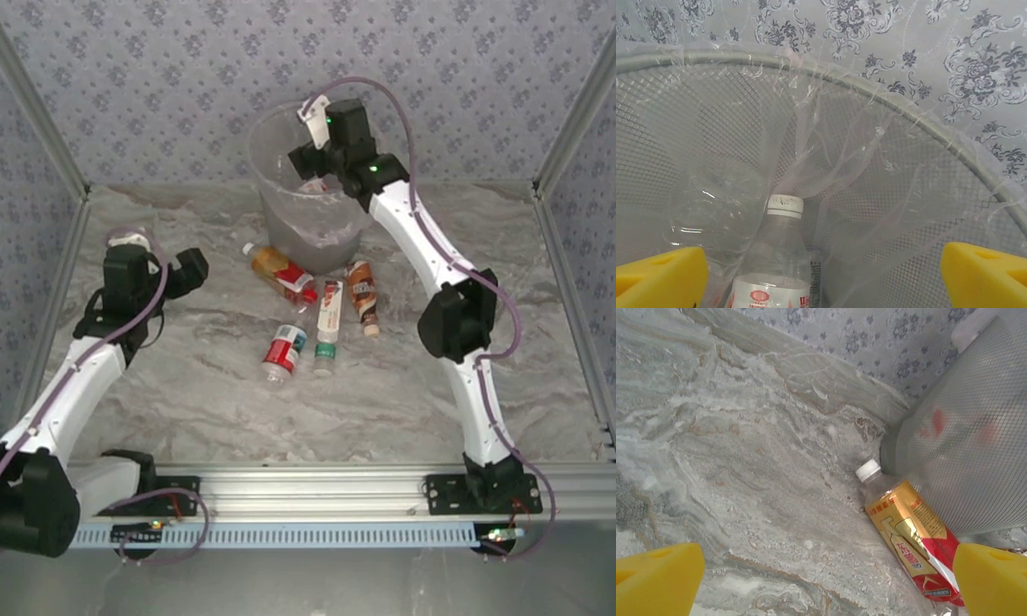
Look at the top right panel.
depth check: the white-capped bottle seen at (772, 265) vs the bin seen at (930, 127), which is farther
The white-capped bottle
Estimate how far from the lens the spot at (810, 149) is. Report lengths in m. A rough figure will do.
Roughly 0.19 m
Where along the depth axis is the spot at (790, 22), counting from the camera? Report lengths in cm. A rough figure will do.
Roughly 25 cm
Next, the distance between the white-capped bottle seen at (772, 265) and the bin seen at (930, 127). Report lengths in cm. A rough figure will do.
Roughly 16 cm
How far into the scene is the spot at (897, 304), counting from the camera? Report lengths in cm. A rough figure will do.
Roughly 20 cm
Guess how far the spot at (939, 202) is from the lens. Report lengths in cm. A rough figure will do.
Roughly 16 cm
